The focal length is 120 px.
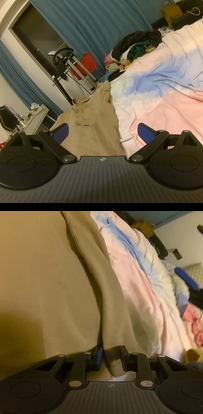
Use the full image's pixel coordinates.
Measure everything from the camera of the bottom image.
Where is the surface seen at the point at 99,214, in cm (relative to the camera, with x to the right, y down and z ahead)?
(-1.5, -34.1, 32.5)

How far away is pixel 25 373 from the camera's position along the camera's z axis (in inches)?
2.44

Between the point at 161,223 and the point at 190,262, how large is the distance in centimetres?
85.6

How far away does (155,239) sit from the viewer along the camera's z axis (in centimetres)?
139.8

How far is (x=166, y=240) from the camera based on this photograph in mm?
1476

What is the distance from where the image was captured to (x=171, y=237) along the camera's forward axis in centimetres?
141.0

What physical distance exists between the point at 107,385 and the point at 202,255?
1.88 meters

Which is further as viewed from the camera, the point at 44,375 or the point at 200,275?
the point at 200,275

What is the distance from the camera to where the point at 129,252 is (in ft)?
1.12

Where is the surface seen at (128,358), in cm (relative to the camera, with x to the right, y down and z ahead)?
(2.3, 4.0, 10.0)

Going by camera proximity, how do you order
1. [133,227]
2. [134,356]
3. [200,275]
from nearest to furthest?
[134,356]
[200,275]
[133,227]

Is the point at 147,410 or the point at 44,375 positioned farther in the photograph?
the point at 44,375

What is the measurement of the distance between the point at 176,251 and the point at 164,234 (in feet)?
1.28

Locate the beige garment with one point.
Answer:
(45,278)

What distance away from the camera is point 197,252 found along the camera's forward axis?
3.724 ft

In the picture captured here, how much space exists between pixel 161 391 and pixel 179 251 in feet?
6.32

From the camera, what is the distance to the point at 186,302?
2.504ft

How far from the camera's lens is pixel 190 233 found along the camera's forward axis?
115.8 cm
